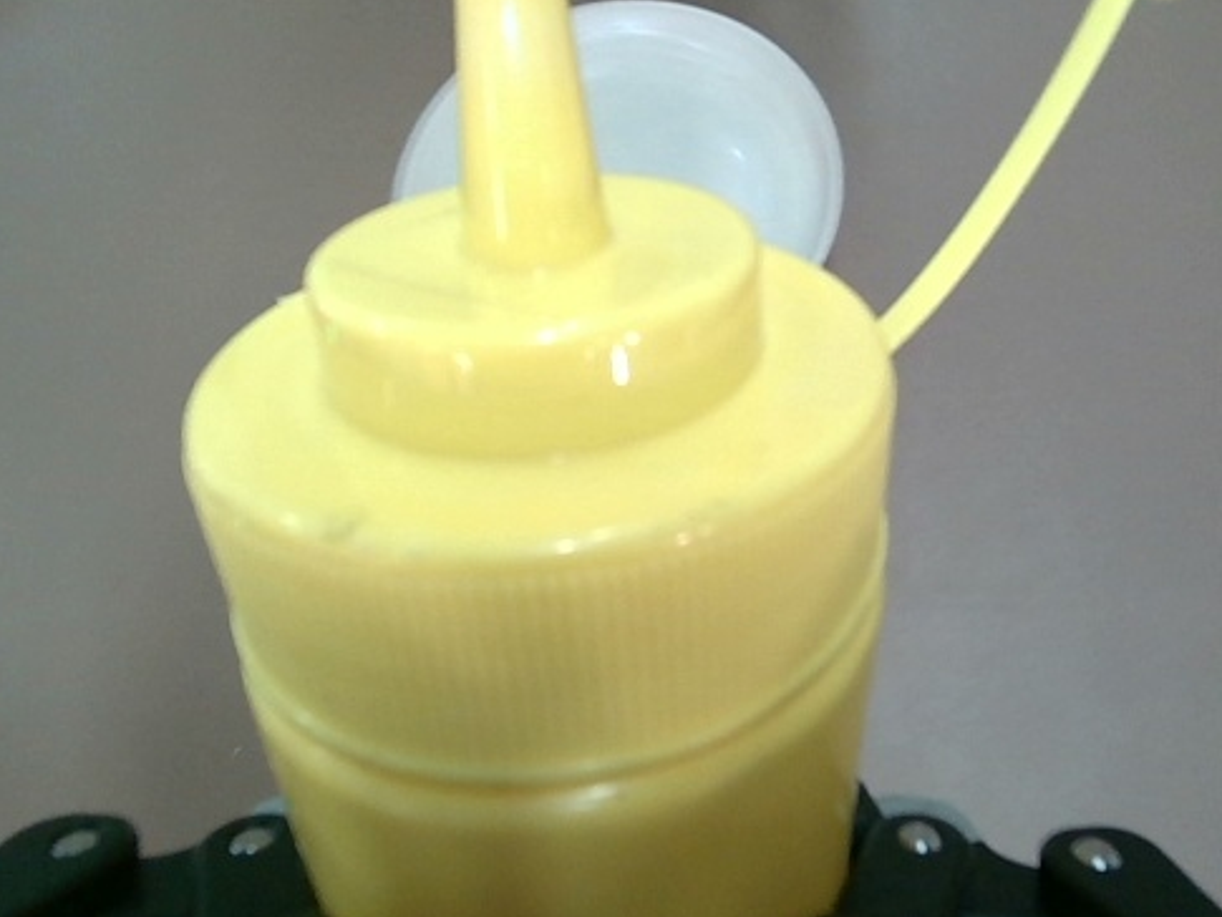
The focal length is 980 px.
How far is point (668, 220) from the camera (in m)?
0.08
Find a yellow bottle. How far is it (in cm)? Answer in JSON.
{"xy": [537, 479], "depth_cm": 6.7}
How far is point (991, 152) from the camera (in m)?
0.45
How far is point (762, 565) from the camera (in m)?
0.07
